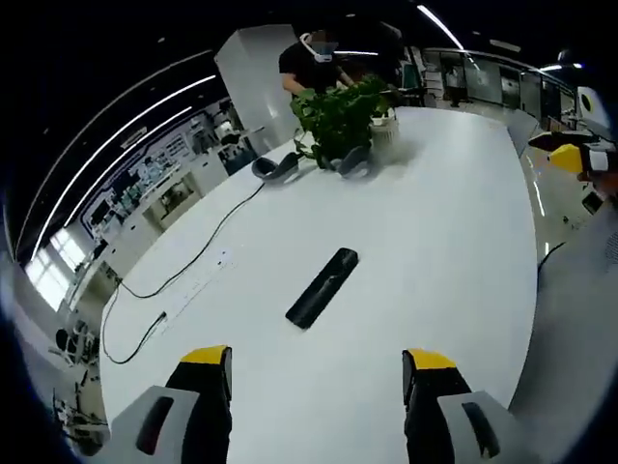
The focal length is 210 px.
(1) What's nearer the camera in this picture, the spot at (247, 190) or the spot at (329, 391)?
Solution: the spot at (329, 391)
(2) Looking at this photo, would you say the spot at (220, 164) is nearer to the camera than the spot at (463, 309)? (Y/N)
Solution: N
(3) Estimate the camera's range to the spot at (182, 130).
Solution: approx. 10 feet
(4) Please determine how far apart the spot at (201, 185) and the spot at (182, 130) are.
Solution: approx. 7 feet
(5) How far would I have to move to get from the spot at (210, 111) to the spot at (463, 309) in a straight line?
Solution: approx. 16 feet
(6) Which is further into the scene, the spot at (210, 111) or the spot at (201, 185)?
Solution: the spot at (210, 111)
